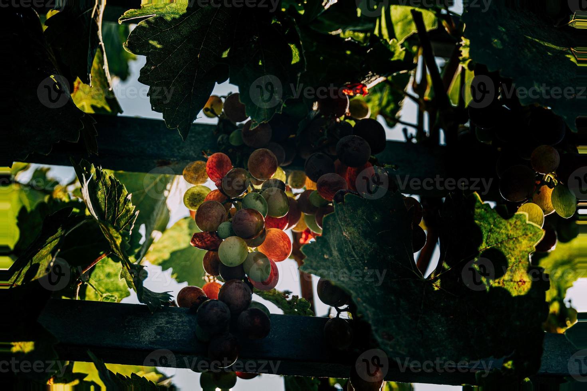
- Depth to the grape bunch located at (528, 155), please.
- Approx. 0.362 m.
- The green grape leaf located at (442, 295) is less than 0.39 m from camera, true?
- Yes.
